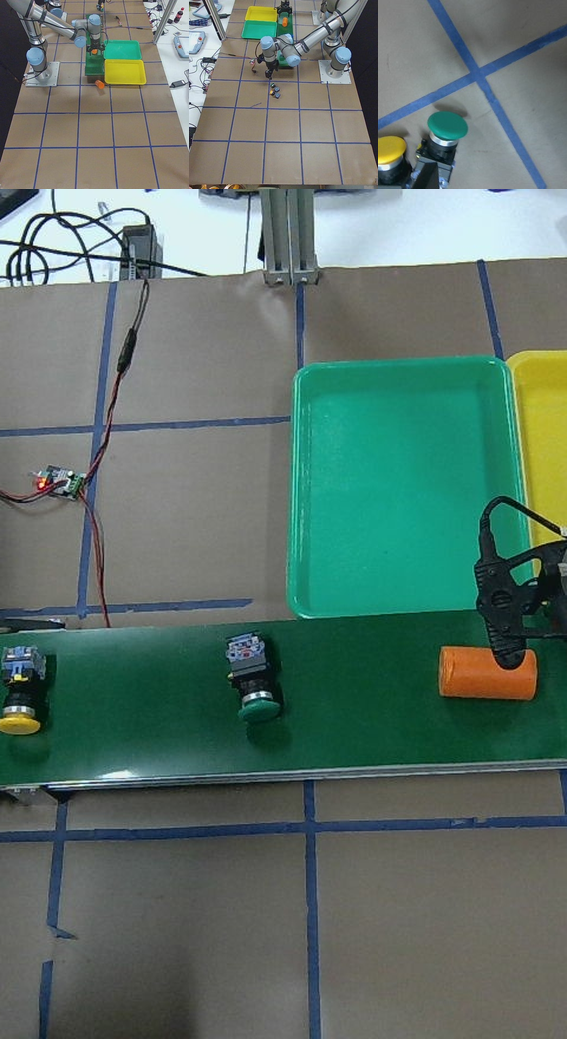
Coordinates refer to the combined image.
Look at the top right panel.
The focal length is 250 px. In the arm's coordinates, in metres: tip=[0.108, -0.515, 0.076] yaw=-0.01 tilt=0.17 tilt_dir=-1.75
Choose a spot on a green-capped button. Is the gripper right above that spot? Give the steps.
Green-capped button: pixel (447, 126)
Going straight down, the gripper lands at: (509, 110)
Offset right in the picture ≈ -0.059 m
Offset up in the picture ≈ -0.010 m
Picture right, in the arm's axes = (cos(yaw), sin(yaw)) = (cos(-0.01), sin(-0.01)) = (1.000, -0.010)
Picture up, in the arm's axes = (-sin(yaw), cos(yaw)) = (0.010, 1.000)
Move = offset right × picture right + offset up × picture up = -0.059 × (1.000, -0.010) + (-0.010) × (0.010, 1.000) = (-0.059, -0.009) m
New position = tip + move = (0.108, -0.515) + (-0.059, -0.009) = (0.049, -0.524) m
Distance to move = √((-0.059)² + (-0.009)²) = 0.060 m
Lined up (within 0.02 m)? 0.060 ≥ 0.02, so no
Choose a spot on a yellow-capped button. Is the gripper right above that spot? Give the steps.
Yellow-capped button: pixel (384, 149)
Going straight down, the gripper lands at: (509, 110)
Offset right in the picture ≈ -0.120 m
Offset up in the picture ≈ -0.033 m
Picture right, in the arm's axes = (cos(yaw), sin(yaw)) = (cos(-0.01), sin(-0.01)) = (1.000, -0.010)
Picture up, in the arm's axes = (-sin(yaw), cos(yaw)) = (0.010, 1.000)
Move = offset right × picture right + offset up × picture up = -0.120 × (1.000, -0.010) + (-0.033) × (0.010, 1.000) = (-0.120, -0.032) m
New position = tip + move = (0.108, -0.515) + (-0.120, -0.032) = (-0.012, -0.547) m
Distance to move = √((-0.120)² + (-0.032)²) = 0.124 m
Lined up (within 0.02 m)? 0.124 ≥ 0.02, so no
